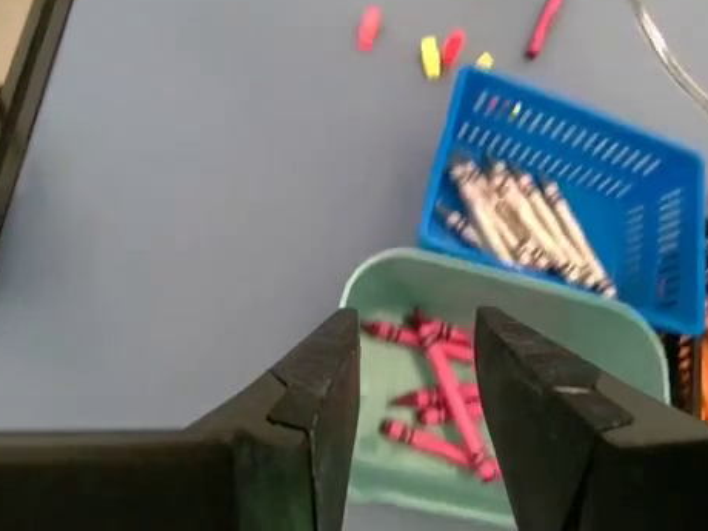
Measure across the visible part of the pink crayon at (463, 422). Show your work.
Physical size ≈ 7.1 cm
Endpoints: (429, 345), (490, 480)
Apparent size = √((490 − 429)² + (480 − 345)²) = 148 px
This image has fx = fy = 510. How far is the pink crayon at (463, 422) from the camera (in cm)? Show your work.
Distance = focal length × physical size / apparent size = 510 × 7.1 / 148 = 24.5 cm
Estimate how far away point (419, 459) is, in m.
0.248
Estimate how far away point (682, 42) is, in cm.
40.3
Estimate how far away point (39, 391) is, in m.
0.230
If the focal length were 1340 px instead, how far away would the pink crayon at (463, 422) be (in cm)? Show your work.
Distance = focal length × physical size / apparent size = 1340 × 7.1 / 148 = 64.3 cm
